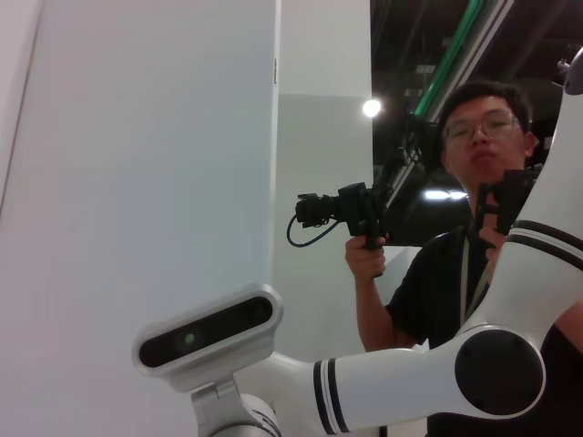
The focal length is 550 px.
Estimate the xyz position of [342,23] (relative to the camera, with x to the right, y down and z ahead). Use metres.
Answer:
(0.203, -0.714, 2.010)

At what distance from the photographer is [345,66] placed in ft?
6.42

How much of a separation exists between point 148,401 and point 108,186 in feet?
1.00

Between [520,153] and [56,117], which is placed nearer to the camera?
[56,117]

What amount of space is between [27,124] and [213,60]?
293 mm

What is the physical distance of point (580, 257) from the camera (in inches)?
18.48

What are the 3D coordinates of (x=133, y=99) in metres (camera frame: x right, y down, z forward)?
(-0.230, -0.184, 0.843)

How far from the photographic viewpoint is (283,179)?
1.82m

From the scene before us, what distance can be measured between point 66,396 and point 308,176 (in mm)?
1215

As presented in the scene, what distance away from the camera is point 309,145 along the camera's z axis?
185.9cm

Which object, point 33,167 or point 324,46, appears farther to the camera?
point 324,46

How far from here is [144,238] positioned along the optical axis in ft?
2.55

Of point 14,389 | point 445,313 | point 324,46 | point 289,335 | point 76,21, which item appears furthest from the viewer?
point 324,46

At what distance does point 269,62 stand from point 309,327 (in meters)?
0.94

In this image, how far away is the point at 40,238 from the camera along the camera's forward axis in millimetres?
781

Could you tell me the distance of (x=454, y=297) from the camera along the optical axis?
1.05 m

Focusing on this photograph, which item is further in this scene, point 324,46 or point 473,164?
point 324,46

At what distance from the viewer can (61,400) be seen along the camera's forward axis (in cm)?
71.8

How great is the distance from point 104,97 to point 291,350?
973mm

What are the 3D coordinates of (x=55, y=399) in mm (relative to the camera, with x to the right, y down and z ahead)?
(-295, 229, 718)

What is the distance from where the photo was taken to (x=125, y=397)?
71.7 centimetres

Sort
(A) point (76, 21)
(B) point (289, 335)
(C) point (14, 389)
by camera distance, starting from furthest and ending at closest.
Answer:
(B) point (289, 335) → (A) point (76, 21) → (C) point (14, 389)

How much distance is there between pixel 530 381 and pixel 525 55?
4.39m
